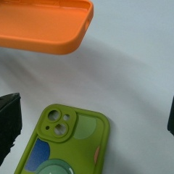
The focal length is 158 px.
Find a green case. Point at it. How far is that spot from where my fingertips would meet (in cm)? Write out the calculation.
Where the fingertips would meet: pixel (91, 96), depth ≈ 11.2 cm
Green case: pixel (68, 149), depth ≈ 14.8 cm
Forward = object depth − fingertip depth = 14.8 − 11.2 = 3.6 cm
Right of the fingertips ≈ -1.9 cm
Down from the fingertips ≈ 5.2 cm
Distance = √(forward² + right² + down²) = √(3.6² + (-1.9)² + 5.2²) = 6.6 cm
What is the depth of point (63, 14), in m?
0.154
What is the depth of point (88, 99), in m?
0.187
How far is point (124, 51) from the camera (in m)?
0.223
